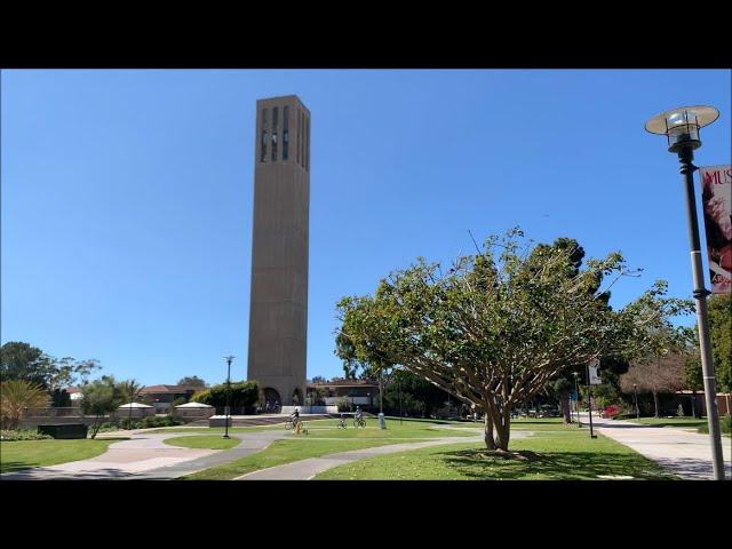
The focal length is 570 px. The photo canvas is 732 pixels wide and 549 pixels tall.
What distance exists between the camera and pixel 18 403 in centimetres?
2955

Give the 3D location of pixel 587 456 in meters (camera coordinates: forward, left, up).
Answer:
(17.36, -6.74, -5.55)

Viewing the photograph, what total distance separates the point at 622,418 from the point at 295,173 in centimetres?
4518

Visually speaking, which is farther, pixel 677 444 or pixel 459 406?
pixel 459 406

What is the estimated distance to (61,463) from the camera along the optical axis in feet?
54.7

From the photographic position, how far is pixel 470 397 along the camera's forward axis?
18.2 metres

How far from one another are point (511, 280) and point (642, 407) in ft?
156

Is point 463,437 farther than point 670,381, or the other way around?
point 670,381

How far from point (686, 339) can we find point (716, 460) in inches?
490

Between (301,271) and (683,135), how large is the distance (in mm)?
64215

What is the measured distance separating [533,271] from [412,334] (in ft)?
14.6

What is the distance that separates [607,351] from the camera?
17.8m

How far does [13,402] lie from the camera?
2945 centimetres

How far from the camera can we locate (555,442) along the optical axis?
2375 cm

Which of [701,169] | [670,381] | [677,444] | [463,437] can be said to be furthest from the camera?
[670,381]

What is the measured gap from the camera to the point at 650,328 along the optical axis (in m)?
17.8

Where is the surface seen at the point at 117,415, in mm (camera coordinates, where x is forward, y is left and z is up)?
(48312, 21072, -11965)

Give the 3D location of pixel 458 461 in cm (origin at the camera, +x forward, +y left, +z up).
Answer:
(1581, -255, -518)

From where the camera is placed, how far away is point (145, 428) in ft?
134

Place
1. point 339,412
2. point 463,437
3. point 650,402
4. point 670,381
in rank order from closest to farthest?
point 463,437, point 670,381, point 650,402, point 339,412

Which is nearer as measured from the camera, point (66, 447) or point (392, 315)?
point (392, 315)

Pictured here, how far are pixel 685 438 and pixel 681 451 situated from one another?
22.0 feet

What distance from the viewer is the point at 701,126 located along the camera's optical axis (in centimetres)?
803
